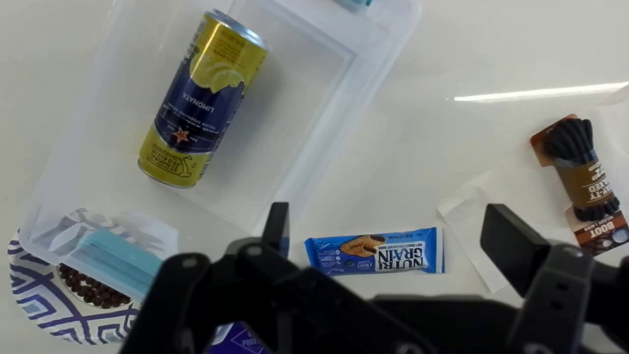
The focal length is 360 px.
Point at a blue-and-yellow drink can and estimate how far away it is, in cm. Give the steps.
Location: (226, 54)
Edges: (161, 182), (240, 24)
Apparent size = √((240 − 161)² + (182 − 24)²) = 177 px
True size ≈ 14.5 cm
Distance = focal length × true size ÷ apparent size = 360 × 14.5 ÷ 177 = 29.5 cm
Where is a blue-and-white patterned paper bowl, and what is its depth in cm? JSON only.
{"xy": [79, 322], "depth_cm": 38.6}
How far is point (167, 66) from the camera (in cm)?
34.1
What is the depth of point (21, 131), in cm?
36.4
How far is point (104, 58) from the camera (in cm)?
34.2
